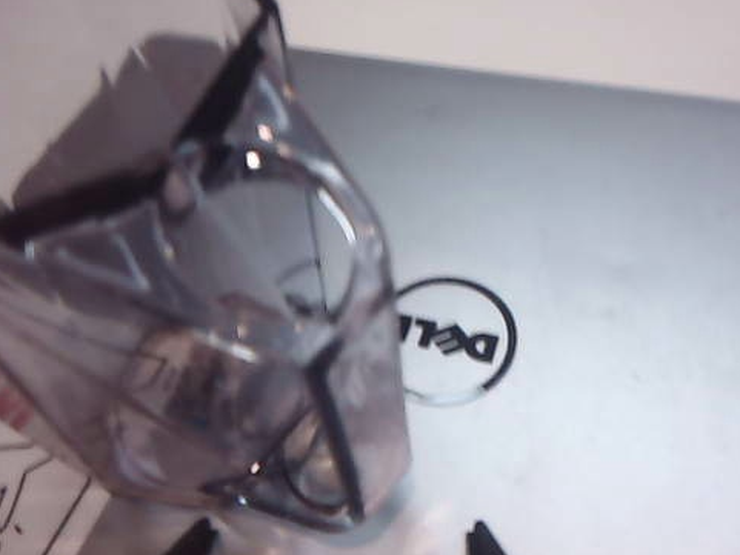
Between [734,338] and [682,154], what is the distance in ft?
0.225

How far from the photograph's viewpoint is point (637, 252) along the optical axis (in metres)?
0.196

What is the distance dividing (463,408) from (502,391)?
0.011m

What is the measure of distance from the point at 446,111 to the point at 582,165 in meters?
0.052

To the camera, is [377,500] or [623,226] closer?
[377,500]

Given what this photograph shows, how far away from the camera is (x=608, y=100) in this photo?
0.774ft

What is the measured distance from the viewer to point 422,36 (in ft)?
1.007

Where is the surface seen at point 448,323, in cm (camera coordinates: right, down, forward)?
(2.2, 1.3, 19.1)

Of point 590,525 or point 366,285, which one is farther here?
point 366,285

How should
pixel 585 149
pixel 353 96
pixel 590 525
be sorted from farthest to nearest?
1. pixel 353 96
2. pixel 585 149
3. pixel 590 525

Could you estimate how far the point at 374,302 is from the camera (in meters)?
0.198

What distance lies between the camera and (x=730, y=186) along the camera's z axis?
0.676 feet

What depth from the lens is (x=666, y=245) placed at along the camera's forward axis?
0.644ft

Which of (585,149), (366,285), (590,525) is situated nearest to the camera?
(590,525)

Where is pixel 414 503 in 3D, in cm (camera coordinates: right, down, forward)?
(1.0, 5.2, 16.2)

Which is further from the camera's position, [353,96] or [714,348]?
[353,96]

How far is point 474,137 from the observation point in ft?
0.766

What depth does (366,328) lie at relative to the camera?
0.194 meters

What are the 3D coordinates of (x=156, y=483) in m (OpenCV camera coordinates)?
(-0.050, 0.048, 0.168)

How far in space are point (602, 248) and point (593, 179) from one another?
28 mm

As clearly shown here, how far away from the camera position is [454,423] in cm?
17.3

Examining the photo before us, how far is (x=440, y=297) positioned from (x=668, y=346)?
6.1 centimetres

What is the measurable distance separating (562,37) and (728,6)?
2.86 inches
